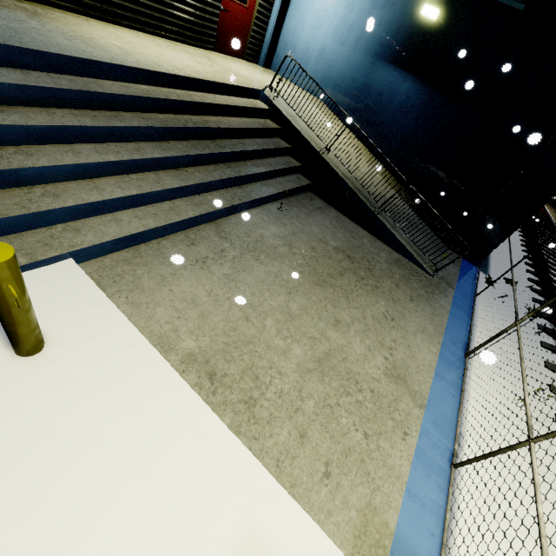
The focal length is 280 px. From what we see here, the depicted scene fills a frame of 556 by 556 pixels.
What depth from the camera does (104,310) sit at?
9.92ft

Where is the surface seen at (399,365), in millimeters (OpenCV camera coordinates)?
(1866, 1345, 4281)

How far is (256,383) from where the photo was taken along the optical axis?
10.6ft

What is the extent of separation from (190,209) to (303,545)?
4444 mm

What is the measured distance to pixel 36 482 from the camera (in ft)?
6.44

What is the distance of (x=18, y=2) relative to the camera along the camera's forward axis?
495cm

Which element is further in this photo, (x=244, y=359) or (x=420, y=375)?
(x=420, y=375)

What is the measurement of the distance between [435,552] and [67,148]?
634cm

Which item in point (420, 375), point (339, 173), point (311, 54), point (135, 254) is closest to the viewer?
point (135, 254)

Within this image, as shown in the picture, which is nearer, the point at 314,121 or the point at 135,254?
the point at 135,254

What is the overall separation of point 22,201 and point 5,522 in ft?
10.1

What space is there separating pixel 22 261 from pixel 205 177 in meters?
3.08

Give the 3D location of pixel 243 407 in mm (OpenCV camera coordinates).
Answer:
(-368, 1392, 2979)

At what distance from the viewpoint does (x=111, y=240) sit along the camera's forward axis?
3.61m

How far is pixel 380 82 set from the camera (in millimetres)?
8773

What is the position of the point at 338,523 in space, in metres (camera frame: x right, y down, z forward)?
(0.56, 2.27, 2.57)

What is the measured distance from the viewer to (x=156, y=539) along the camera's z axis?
6.51ft

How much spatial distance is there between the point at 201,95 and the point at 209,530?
23.2ft

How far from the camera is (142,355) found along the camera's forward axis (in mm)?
2832

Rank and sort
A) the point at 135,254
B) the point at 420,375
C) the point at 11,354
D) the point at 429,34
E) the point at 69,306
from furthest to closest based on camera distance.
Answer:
the point at 429,34, the point at 420,375, the point at 135,254, the point at 69,306, the point at 11,354

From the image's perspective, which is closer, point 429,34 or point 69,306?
point 69,306

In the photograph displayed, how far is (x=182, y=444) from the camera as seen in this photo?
244 cm

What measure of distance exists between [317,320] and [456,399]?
95.1 inches
